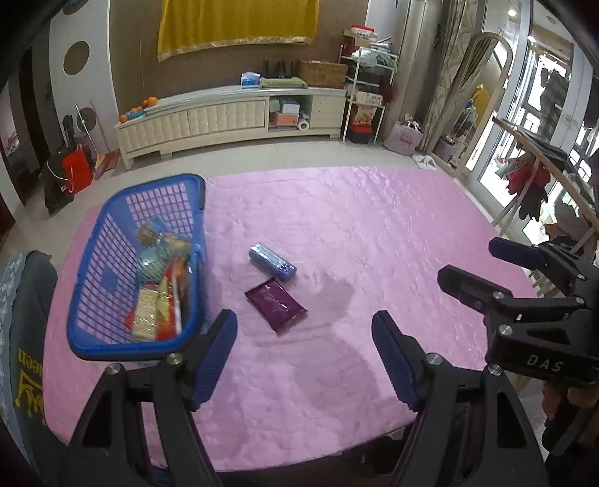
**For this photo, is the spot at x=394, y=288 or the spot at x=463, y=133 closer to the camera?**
The spot at x=394, y=288

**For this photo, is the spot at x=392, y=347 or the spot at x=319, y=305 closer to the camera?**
The spot at x=392, y=347

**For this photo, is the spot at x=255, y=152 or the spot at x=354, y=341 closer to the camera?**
The spot at x=354, y=341

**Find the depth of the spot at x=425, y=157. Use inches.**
65.4 inches

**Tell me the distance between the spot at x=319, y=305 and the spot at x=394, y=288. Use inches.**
5.2 inches

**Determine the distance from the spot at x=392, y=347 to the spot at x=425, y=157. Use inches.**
81.3 inches

